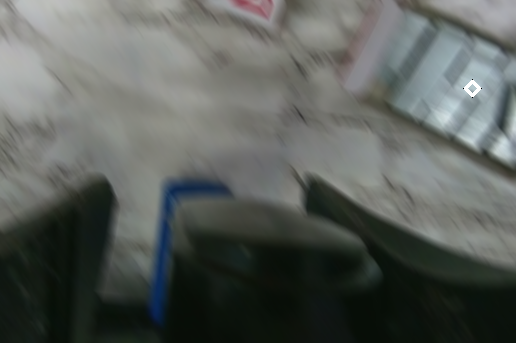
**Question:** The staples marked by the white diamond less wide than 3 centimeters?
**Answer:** Yes

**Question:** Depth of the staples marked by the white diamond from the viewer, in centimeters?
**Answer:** 14.7 centimeters

